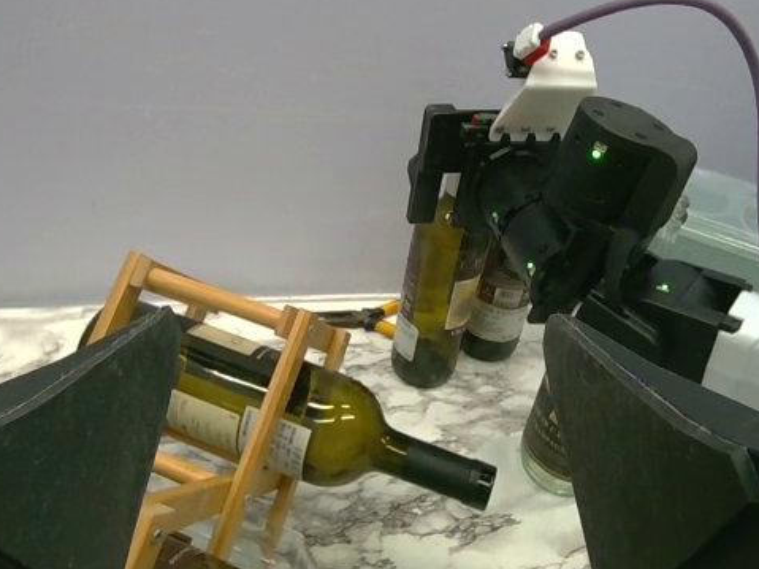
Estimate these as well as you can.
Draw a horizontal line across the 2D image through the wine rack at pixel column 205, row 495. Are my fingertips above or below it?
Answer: above
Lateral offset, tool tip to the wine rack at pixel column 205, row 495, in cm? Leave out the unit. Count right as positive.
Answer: -8.9
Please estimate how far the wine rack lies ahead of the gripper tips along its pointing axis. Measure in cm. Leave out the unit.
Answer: 2.8
